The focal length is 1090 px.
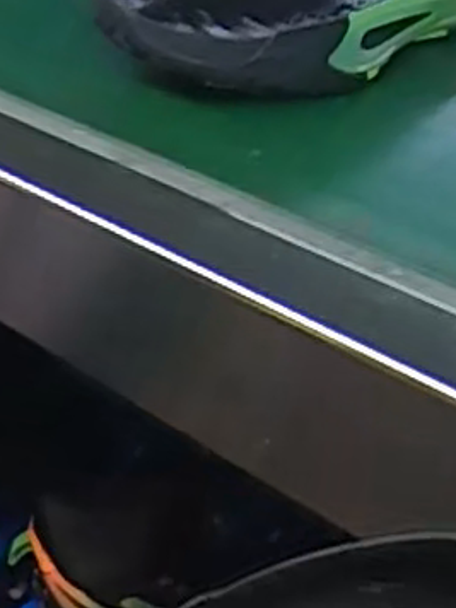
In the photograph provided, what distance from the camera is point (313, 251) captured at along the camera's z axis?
389 millimetres

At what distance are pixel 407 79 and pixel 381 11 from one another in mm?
39

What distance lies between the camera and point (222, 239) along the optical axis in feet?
1.275

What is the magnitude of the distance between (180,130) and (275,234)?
4.01 inches

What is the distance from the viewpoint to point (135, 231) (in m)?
0.388

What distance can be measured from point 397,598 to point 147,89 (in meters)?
0.325

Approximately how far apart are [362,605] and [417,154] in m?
0.269

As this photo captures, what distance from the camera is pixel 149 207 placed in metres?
0.407

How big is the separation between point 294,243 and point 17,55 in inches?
8.42

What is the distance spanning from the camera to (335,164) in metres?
0.460

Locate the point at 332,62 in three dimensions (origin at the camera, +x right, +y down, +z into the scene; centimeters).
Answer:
(4.6, -10.7, 48.7)

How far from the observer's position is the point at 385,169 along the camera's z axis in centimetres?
45.1

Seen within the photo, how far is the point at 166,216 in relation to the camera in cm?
39.9

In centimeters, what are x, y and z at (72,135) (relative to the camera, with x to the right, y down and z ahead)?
(-6.6, -7.1, 45.7)

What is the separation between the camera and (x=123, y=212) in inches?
15.59

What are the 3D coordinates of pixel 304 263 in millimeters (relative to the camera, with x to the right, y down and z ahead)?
(26, -14, 380)

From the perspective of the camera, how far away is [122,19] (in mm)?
467
